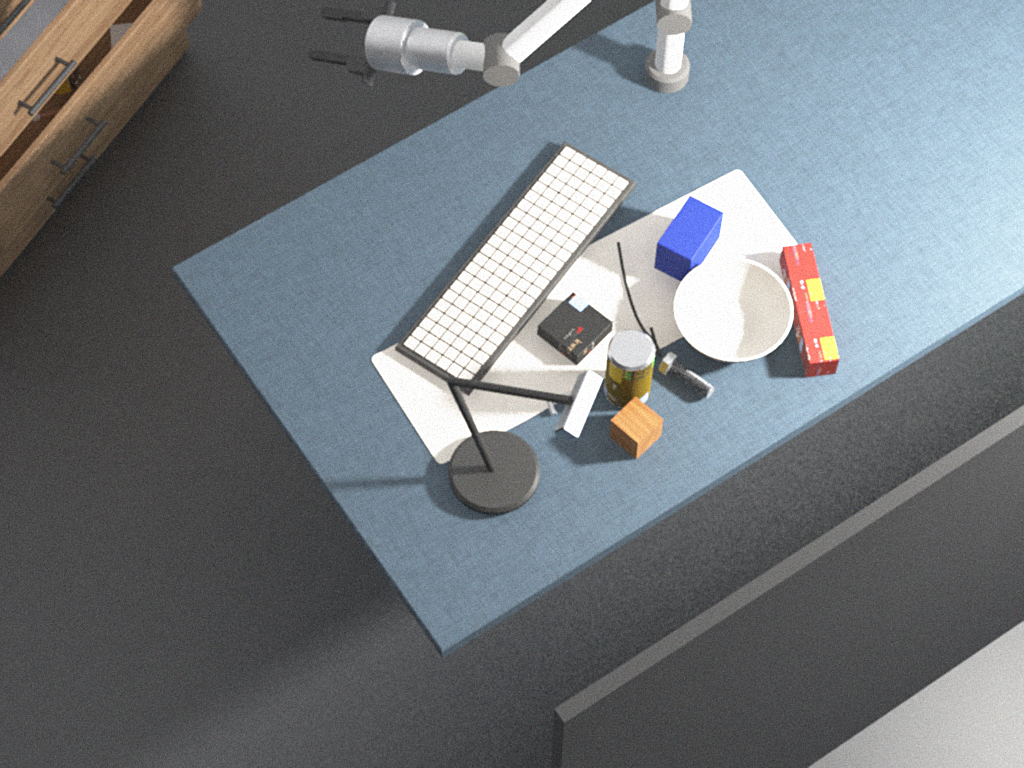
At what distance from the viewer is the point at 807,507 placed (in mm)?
3769

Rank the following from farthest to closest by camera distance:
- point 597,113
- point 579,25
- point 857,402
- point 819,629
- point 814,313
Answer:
1. point 579,25
2. point 857,402
3. point 597,113
4. point 814,313
5. point 819,629

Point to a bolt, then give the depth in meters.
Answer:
(685, 374), 3.178 meters

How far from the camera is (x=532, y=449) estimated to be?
3.130 meters

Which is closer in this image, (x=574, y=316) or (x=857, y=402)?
(x=574, y=316)

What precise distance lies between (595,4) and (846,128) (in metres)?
0.988

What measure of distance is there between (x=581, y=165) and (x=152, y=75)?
3.654 ft

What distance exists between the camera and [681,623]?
367.0 centimetres

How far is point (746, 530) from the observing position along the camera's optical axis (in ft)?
12.300

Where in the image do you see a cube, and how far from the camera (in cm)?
[636,427], 310.6 cm

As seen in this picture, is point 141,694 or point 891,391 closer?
point 141,694

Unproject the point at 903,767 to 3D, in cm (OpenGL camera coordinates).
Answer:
(62.4, -61.1, -355.6)

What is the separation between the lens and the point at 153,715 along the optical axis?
3.594 meters

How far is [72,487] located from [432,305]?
0.882 metres

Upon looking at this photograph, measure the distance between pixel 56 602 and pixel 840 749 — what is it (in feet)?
4.273

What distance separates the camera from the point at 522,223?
3.303 metres

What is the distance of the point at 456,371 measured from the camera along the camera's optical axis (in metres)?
3.184

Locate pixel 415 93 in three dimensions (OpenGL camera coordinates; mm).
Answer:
(-180, 542, -4166)

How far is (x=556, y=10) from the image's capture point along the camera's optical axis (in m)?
3.130
